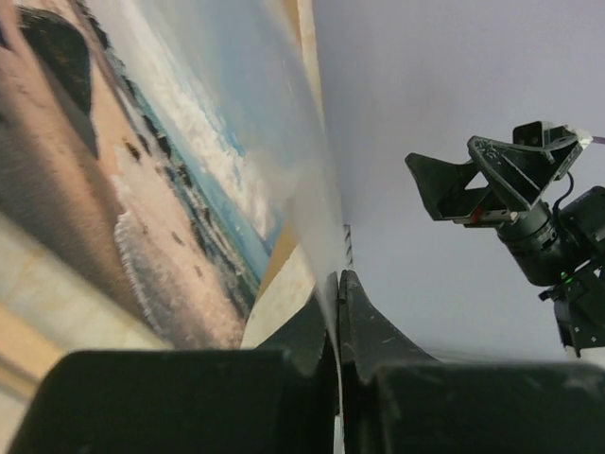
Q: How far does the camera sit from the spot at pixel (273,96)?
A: 42.4 centimetres.
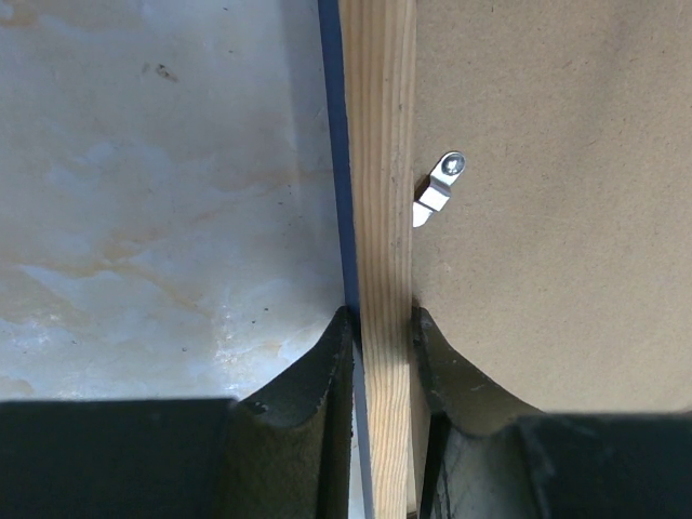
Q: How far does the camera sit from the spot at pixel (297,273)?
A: 13.9 centimetres.
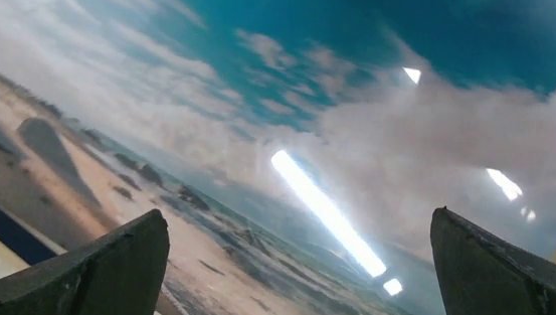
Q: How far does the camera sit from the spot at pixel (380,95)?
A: 17.4 centimetres.
